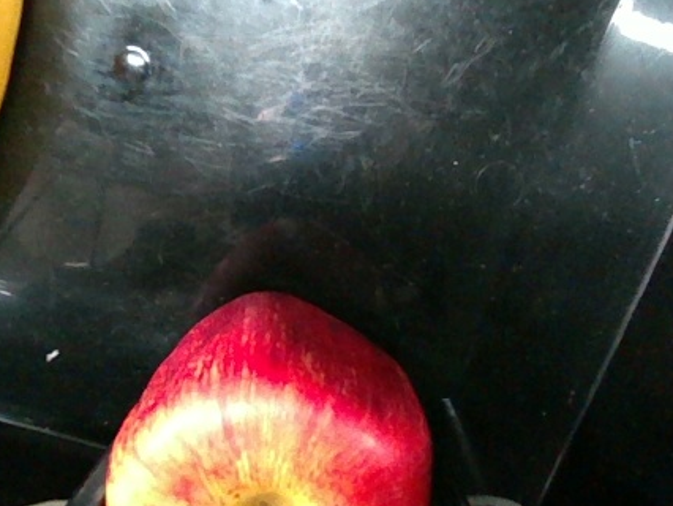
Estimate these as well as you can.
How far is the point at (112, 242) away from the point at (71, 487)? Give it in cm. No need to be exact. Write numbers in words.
seven centimetres

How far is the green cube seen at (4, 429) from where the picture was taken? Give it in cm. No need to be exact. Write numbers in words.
can't see any green cube

